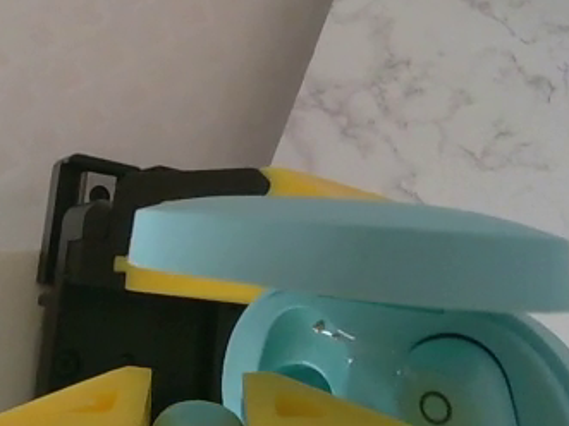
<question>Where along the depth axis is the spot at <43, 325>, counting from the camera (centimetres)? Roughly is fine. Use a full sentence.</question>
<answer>Along the camera's viewing axis, the spot at <43, 325> is 17 centimeters out.</answer>
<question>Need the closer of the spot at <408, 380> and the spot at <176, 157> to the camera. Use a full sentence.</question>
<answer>Of the spot at <176, 157> and the spot at <408, 380>, the one nearer the lens is the spot at <408, 380>.</answer>
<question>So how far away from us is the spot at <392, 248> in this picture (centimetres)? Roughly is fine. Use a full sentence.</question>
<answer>The z-distance from the camera to the spot at <392, 248> is 7 centimeters.</answer>
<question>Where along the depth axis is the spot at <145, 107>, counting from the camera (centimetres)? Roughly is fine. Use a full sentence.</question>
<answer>The spot at <145, 107> appears at a camera distance of 70 centimeters.</answer>
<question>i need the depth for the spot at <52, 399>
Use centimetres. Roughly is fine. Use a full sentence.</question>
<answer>The estimated depth of the spot at <52, 399> from the camera is 8 centimeters.</answer>
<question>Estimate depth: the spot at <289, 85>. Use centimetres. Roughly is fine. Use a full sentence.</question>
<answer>From where the picture was taken, the spot at <289, 85> is about 78 centimeters away.</answer>
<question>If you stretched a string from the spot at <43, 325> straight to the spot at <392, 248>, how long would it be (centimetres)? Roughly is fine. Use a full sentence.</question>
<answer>In the real scene, the spot at <43, 325> and the spot at <392, 248> are separated by 12 centimeters, point to point.</answer>
